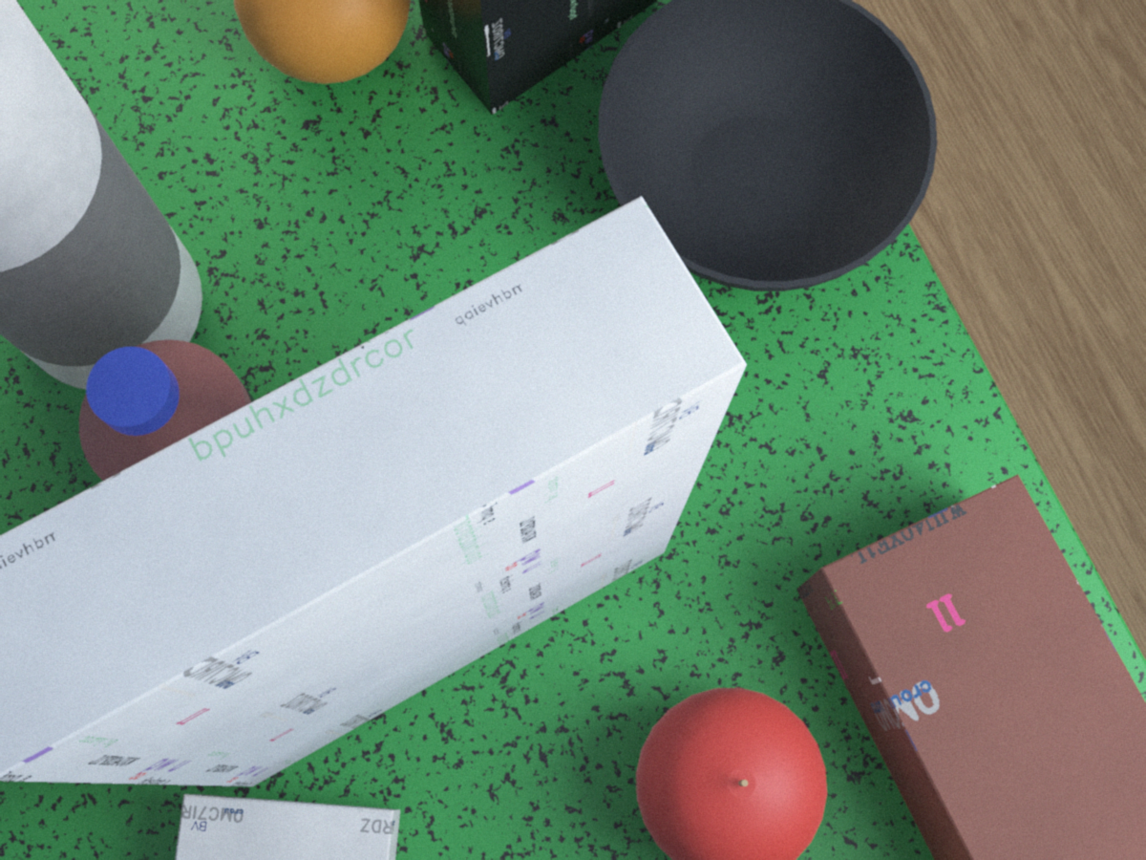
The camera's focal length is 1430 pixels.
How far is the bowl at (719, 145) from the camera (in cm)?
65.1
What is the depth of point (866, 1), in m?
1.538
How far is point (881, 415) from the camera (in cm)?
67.2
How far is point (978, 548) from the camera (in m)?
0.592
